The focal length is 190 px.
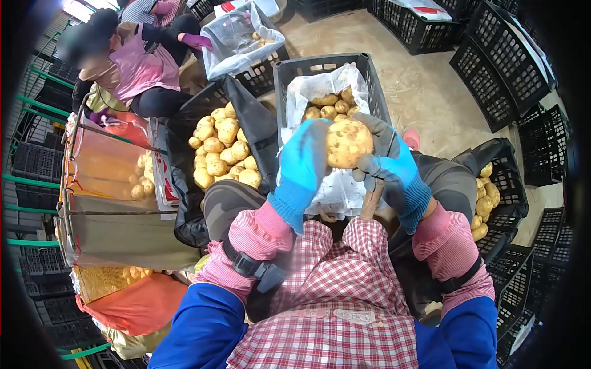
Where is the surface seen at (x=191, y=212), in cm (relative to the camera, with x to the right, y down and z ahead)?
(-32.9, 10.6, 57.1)

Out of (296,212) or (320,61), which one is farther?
(320,61)

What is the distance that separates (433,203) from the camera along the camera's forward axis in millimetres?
220

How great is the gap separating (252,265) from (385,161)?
9.74 inches

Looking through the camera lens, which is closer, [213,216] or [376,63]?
[213,216]

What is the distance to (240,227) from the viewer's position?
0.27 metres

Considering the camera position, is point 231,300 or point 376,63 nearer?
point 231,300

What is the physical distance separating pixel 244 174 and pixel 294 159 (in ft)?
1.37

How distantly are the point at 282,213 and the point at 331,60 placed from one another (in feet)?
1.85

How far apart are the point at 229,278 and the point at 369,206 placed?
0.852 ft

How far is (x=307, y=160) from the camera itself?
237 mm

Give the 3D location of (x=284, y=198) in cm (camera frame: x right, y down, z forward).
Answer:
(-0.7, 2.4, 26.1)

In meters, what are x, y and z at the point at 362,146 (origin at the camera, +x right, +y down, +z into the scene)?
(0.091, -0.044, 0.223)

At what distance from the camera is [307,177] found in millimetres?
244

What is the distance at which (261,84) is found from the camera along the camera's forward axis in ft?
2.63

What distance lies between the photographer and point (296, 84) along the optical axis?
1.943 feet

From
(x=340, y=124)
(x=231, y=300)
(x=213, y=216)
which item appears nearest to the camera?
(x=340, y=124)

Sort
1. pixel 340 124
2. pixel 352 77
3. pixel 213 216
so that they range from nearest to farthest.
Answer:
pixel 340 124 < pixel 213 216 < pixel 352 77

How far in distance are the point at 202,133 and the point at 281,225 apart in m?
0.59

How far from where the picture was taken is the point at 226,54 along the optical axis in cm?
89.2

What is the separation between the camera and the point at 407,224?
0.802ft

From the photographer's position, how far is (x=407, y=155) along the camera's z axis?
23.4cm

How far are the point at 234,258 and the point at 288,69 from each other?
592 mm
